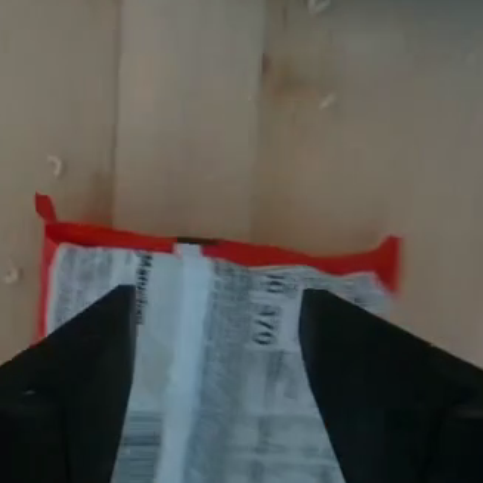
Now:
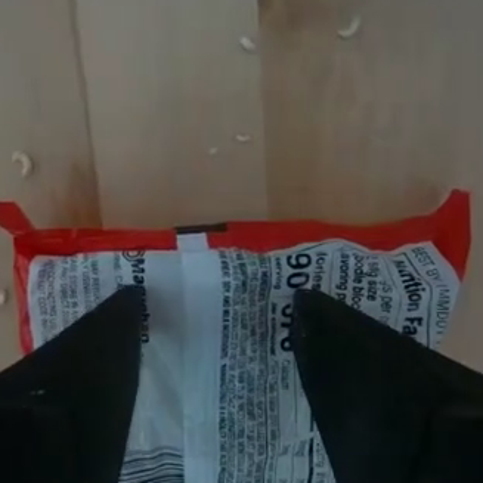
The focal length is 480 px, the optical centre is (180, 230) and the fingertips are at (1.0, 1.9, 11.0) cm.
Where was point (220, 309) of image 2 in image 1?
[210, 302]
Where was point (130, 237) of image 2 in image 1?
[140, 239]
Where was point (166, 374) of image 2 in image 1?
[157, 346]
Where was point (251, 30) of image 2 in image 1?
[254, 93]
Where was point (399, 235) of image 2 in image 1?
[347, 266]
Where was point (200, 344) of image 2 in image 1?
[189, 329]
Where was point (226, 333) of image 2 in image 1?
[213, 321]
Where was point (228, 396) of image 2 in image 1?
[209, 372]
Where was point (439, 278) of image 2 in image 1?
[377, 299]
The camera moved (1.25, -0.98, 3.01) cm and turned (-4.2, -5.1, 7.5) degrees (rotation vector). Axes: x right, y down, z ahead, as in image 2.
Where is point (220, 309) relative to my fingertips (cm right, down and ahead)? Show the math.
In image 1: (210, 302)
Lens distortion: small
Corrected for the turn = (210, 302) rotated by (4.2, 5.1, -7.5) degrees = (260, 260)
Disparity in y = 260 - 309 = -49 px
Pixels from centre = 260 - 230 = 30 px
Depth = (focal length * move down - pixels from centre * move ahead) / disparity = (480 * (-0.98) - 30 * 3.01) / (-49) = (-470.4 - 90.3) / (-49) = -560.7 / (-49) = 11.4 cm
Right of the camera = (x - centre x) * depth / focal length = (220 - 180) * 11.4 / 480 = 0.9 cm
Down from the camera = (y - centre y) * depth / focal length = (309 - 230) * 11.4 / 480 = 1.9 cm
From the fingertips = (right, down, depth) - fingertips = (0.9, 1.9, 11.4) - (1.0, 1.9, 11.0) = (-0.1, 0.0, 0.4) cm
If I closed now, would that point be between the fingertips? yes
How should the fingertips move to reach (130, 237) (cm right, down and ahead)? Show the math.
In image 1: (140, 239)
Lens distortion: small
Corrected for the turn = (140, 239) rotated by (4.2, 5.1, -7.5) degrees = (182, 206)
Disparity in x = 182 - 130 = 52 px
Pixels from centre = 182 - 180 = 2 px
Depth = (focal length * move right - pixels from centre * move ahead) / disparity = (480 * 1.25 - 2 * 3.01) / 52 = (600 - 6.02) / 52 = 593.98 / 52 = 11.4 cm
Right of the camera = (x - centre x) * depth / focal length = (130 - 180) * 11.4 / 480 = -1.2 cm
Down from the camera = (y - centre y) * depth / focal length = (237 - 230) * 11.4 / 480 = 0.2 cm
From the fingertips = (right, down, depth) - fingertips = (-1.2, 0.2, 11.4) - (1.0, 1.9, 11.0) = (-2.2, -1.7, 0.4) cm
If I closed now, would that point be between the fingertips? maybe
